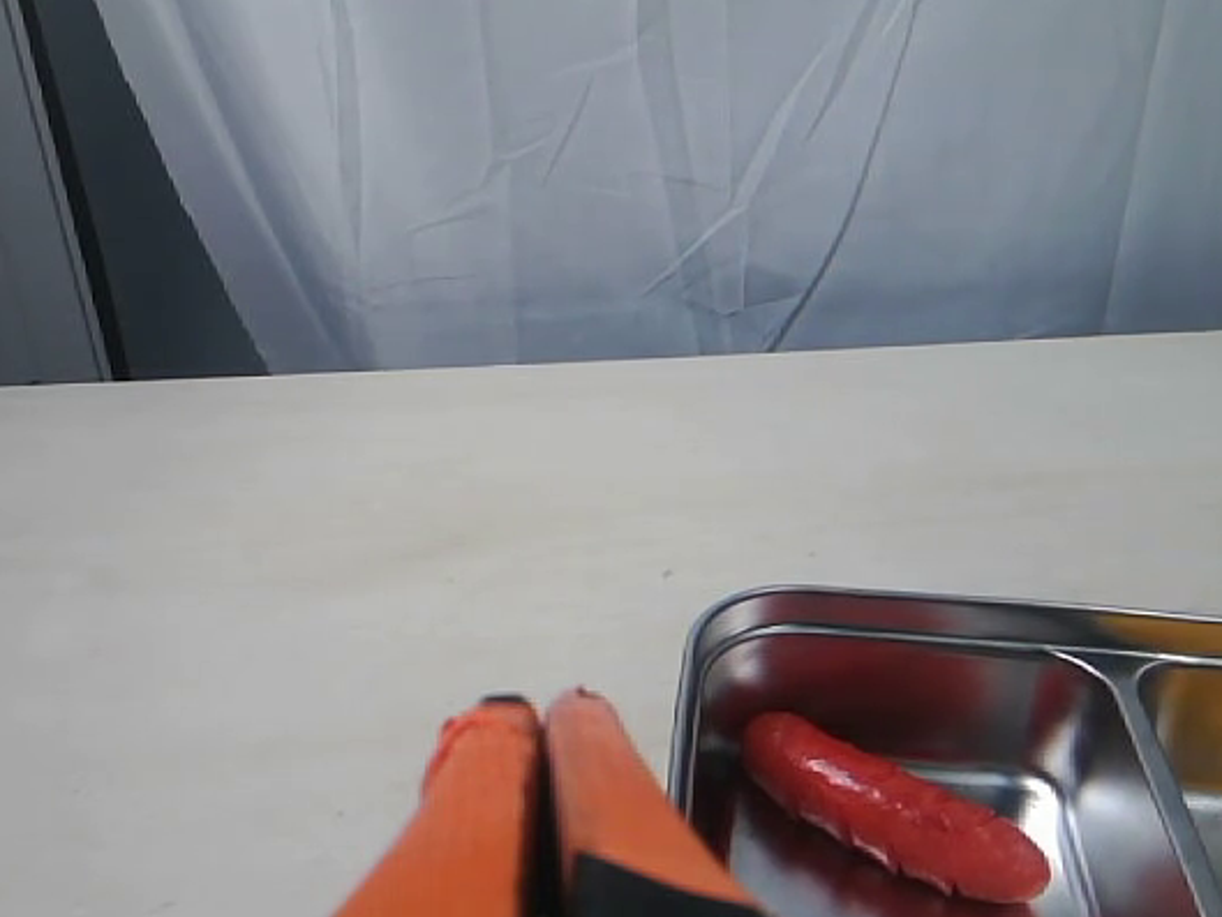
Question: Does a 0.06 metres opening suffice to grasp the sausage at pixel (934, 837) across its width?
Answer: Yes

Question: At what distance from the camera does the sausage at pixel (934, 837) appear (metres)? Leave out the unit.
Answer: 0.336

